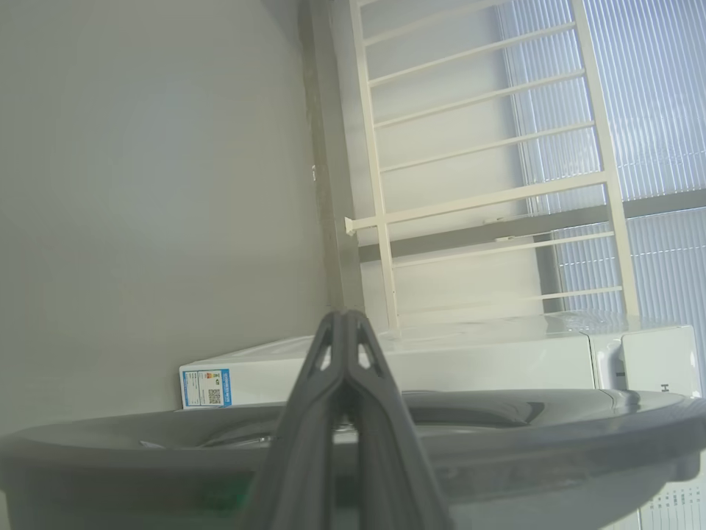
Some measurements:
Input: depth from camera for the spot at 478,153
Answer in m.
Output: 1.086m.
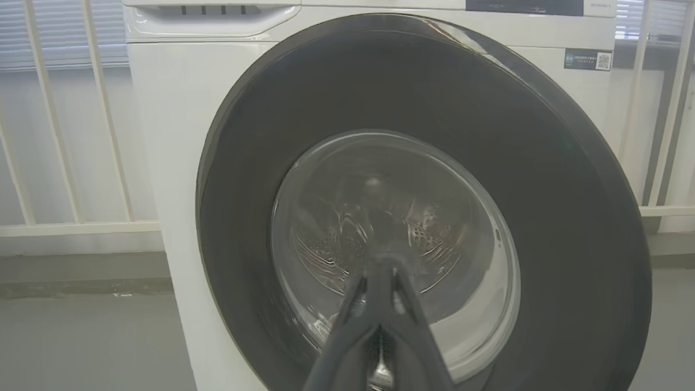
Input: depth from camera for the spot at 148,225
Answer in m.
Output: 1.145m.
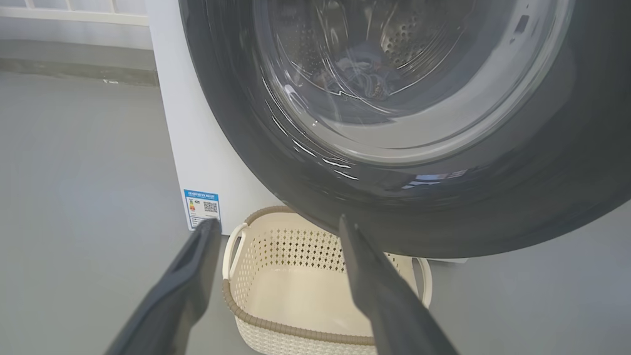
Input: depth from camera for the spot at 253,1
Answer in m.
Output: 0.341m.
